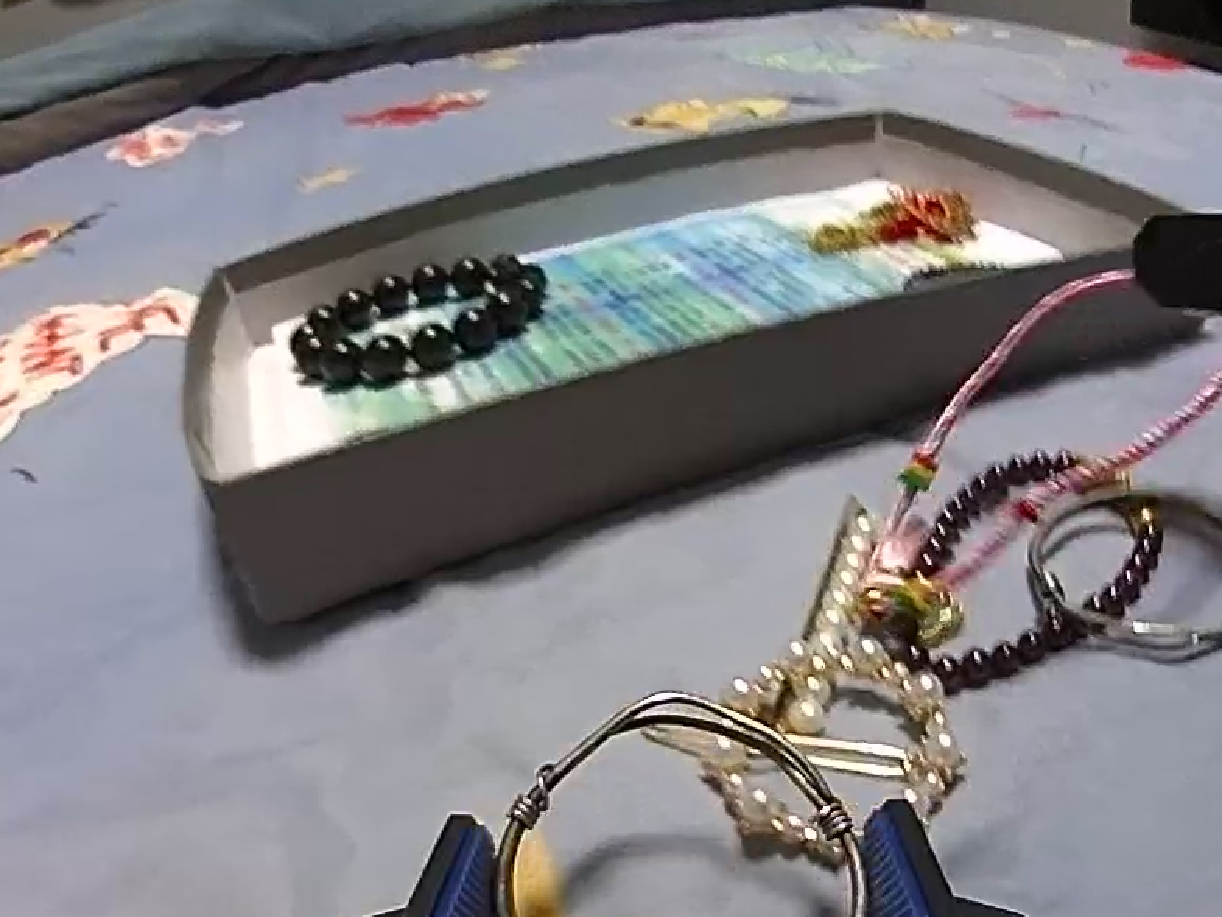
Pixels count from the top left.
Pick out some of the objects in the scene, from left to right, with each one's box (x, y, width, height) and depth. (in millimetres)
gray box: [184, 112, 1005, 514], 187 mm
black bead bracelet: [288, 255, 262, 134], 297 mm
pearl bracelet: [699, 629, 266, 234], 162 mm
black bead bracelet: [870, 451, 294, 242], 161 mm

